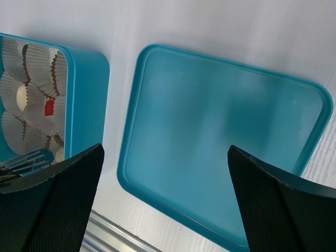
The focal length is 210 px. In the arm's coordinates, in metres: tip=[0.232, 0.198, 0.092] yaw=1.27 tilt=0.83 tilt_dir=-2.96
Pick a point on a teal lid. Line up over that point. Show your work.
Teal lid: pixel (220, 130)
Spot straight below the gripper: (199, 132)
Gap right in the picture ≈ 0.022 m
Gap up in the picture ≈ 0.003 m
Picture right, in the arm's axes = (cos(yaw), sin(yaw)) = (cos(1.27), sin(1.27)) = (0.296, 0.955)
Picture up, in the arm's axes = (-sin(yaw), cos(yaw)) = (-0.955, 0.296)
Move = gap right · picture right + gap up · picture up = 0.022 · (0.296, 0.955) + 0.003 · (-0.955, 0.296) = (0.004, 0.022) m
Target = tip + move = (0.232, 0.198) + (0.004, 0.022) = (0.236, 0.220) m
Length of the move = √(0.004² + 0.022²) = 0.022 m
Already lined up (within 0.02 m)? 0.022 ≥ 0.02, so no
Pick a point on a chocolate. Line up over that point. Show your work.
Chocolate: pixel (48, 107)
Spot straight below the gripper: (199, 132)
Gap right in the picture ≈ -0.225 m
Gap up in the picture ≈ 0.018 m
Picture right, in the arm's axes = (cos(yaw), sin(yaw)) = (cos(1.27), sin(1.27)) = (0.296, 0.955)
Picture up, in the arm's axes = (-sin(yaw), cos(yaw)) = (-0.955, 0.296)
Move = gap right · picture right + gap up · picture up = -0.225 · (0.296, 0.955) + 0.018 · (-0.955, 0.296) = (-0.084, -0.210) m
Target = tip + move = (0.232, 0.198) + (-0.084, -0.210) = (0.148, -0.012) m
Length of the move = √((-0.084)² + (-0.210)²) = 0.226 m
Already lined up (within 0.02 m)? 0.226 ≥ 0.02, so no
